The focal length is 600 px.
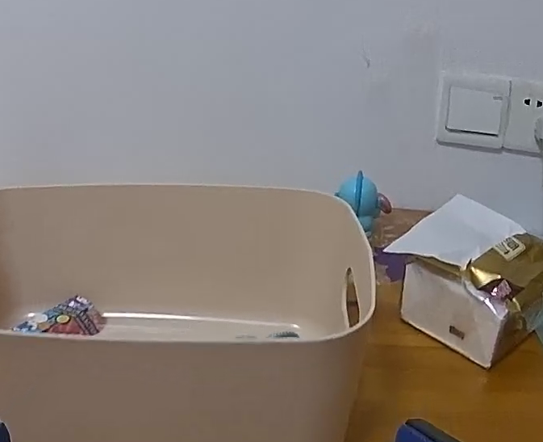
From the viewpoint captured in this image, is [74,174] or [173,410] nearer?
[173,410]

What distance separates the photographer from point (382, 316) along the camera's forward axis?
514mm

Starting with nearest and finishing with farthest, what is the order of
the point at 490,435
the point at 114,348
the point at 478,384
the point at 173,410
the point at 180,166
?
the point at 114,348, the point at 173,410, the point at 490,435, the point at 478,384, the point at 180,166

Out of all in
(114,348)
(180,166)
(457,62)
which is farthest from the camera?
(180,166)

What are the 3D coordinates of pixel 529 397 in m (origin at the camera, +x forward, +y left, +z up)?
(0.412, -0.198, -0.128)

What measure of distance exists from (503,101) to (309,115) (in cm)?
23.8

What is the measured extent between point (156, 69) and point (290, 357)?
0.507 meters

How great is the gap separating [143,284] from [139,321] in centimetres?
3.1

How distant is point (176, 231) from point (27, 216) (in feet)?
0.395

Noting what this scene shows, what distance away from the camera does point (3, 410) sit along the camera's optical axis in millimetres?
284

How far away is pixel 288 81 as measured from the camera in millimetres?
693

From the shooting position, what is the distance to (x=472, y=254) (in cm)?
47.1

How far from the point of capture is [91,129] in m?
0.722

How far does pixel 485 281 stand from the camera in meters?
0.446

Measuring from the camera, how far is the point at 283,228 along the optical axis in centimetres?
45.7

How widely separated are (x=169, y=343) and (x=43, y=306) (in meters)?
0.262

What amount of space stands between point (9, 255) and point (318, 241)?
0.249 m

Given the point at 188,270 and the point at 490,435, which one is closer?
the point at 490,435

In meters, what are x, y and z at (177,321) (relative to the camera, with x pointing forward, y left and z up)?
(0.481, 0.077, -0.081)

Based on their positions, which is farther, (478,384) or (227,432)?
(478,384)

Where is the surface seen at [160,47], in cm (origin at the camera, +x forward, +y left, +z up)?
(68.0, 12.6, 20.6)

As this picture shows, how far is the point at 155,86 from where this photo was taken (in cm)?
70.0

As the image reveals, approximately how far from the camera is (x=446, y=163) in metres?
0.723
